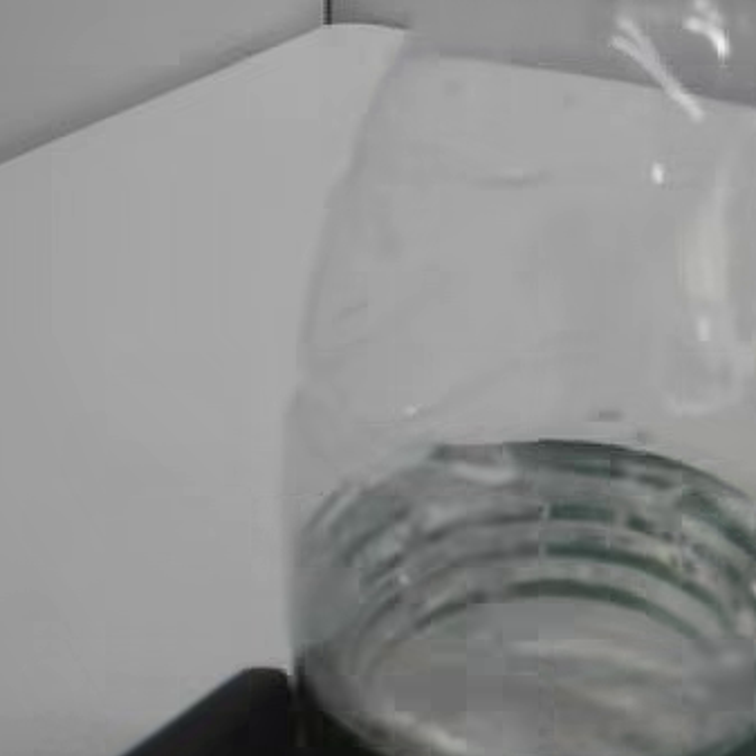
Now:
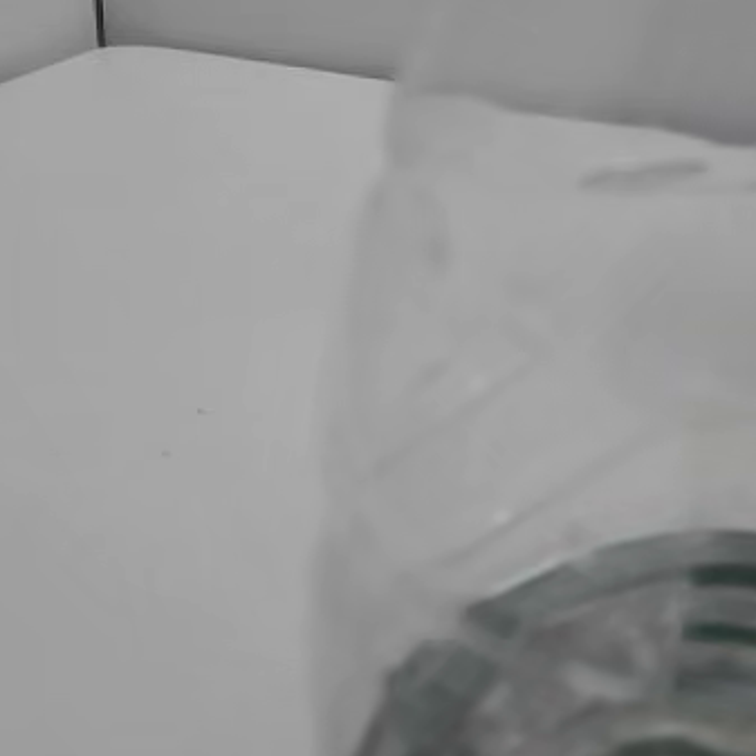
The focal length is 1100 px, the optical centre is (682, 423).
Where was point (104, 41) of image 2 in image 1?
[330, 20]
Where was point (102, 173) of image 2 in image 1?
[333, 144]
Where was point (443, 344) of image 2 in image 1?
[615, 308]
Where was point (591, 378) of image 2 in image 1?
[742, 345]
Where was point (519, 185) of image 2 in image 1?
[687, 165]
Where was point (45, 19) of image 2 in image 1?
[283, 1]
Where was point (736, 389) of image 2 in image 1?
out of view
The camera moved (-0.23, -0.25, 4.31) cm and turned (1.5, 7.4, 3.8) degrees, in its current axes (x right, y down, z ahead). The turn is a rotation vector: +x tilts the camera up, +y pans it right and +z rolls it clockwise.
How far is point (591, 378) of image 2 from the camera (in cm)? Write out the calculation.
Same point in image 1: (742, 345)
Lens distortion: small
Corrected for the turn = (742, 345) rotated by (-1.5, -7.4, -3.8) degrees = (595, 375)
Parallax in x = 595 - 591 = 4 px, too small to triangulate
Depth by eye: about 33.1 cm
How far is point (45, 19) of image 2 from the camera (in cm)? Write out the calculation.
Same point in image 1: (283, 1)
Lens distortion: too large to triangulate
Depth by eye: about 54.5 cm
